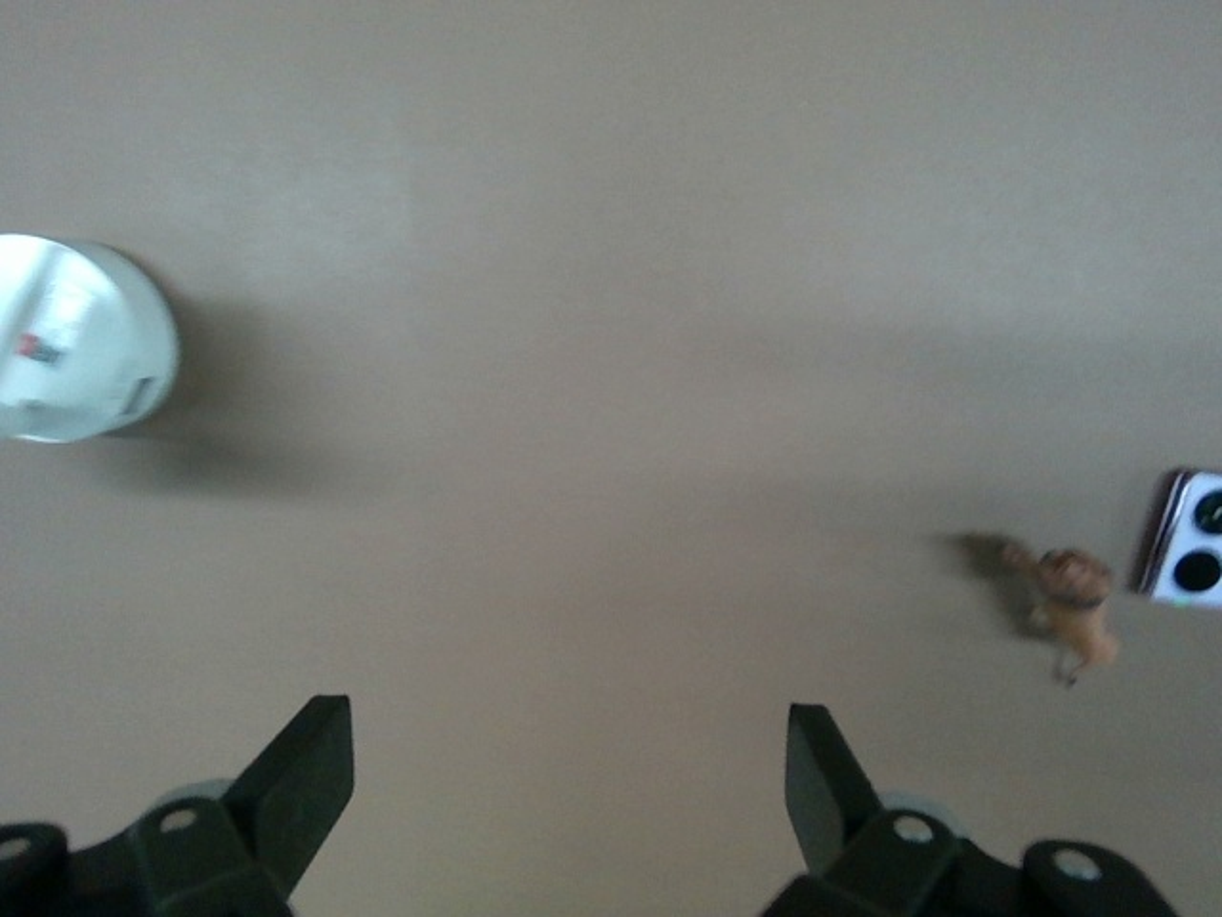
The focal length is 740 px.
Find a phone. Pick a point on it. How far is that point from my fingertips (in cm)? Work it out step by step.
Where the fingertips would meet: pixel (570, 746), depth ≈ 16.4 cm
Phone: pixel (1180, 553), depth ≈ 46.6 cm
Ahead = object depth - fingertip depth = 46.6 - 16.4 = 30.2 cm
Right of the fingertips ≈ 36.9 cm
Down from the fingertips ≈ -0.7 cm
Straight-line distance = √(ahead² + right² + down²) = √(30.2² + 36.9² + (-0.7)²) = 47.7 cm
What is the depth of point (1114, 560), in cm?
47.9
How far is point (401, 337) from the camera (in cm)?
44.6
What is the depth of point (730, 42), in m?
0.408
